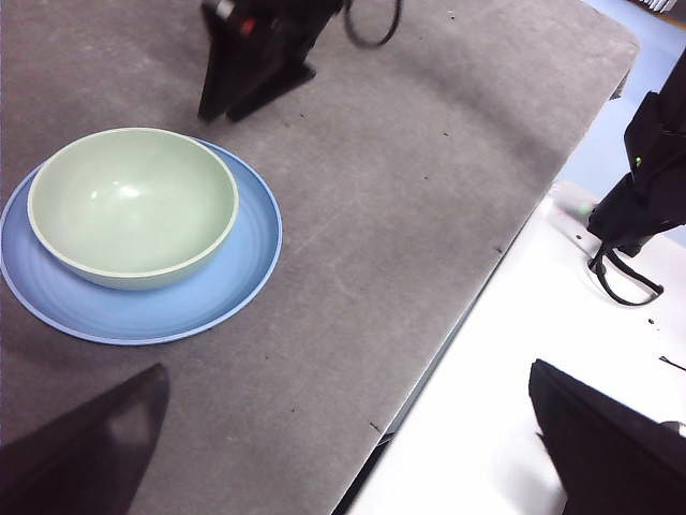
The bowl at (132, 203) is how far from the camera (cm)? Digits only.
41.2
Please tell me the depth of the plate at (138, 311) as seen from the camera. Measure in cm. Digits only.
35.9
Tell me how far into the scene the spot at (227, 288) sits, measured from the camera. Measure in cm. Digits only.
38.3
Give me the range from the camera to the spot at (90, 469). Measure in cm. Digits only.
9.1
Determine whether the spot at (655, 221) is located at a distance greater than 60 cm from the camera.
No.
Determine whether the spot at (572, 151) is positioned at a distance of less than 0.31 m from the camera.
No.
